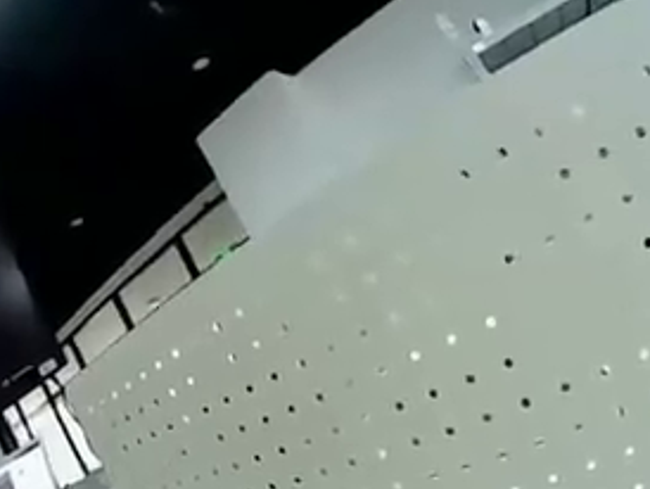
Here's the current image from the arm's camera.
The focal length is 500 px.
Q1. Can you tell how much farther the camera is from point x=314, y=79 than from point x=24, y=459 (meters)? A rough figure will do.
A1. About 2.3 meters further away.

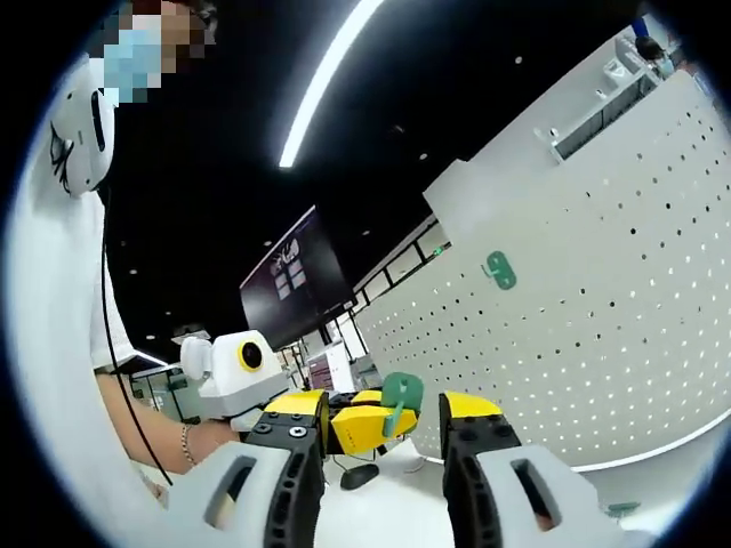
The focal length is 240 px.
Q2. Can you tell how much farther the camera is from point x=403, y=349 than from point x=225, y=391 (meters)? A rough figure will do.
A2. About 0.3 meters further away.

